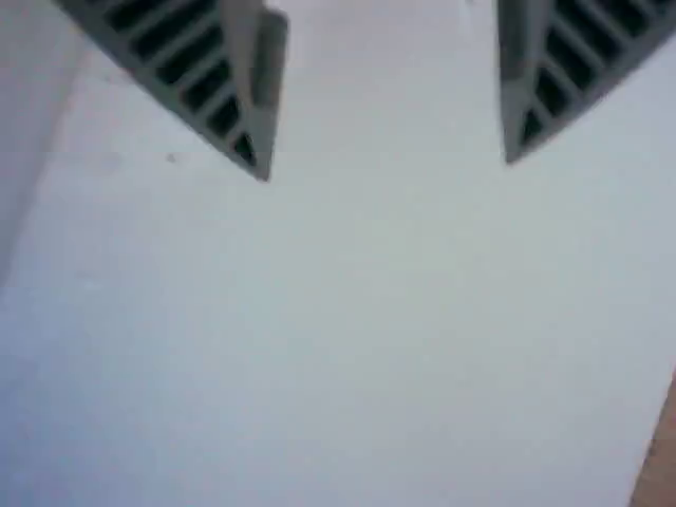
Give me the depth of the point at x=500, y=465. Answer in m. 0.194
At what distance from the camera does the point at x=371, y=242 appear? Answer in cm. 19.9
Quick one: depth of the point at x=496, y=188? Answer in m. 0.192
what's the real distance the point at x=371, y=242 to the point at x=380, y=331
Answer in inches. 1.5
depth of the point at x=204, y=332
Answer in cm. 20.7
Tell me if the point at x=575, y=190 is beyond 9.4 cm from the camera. Yes.
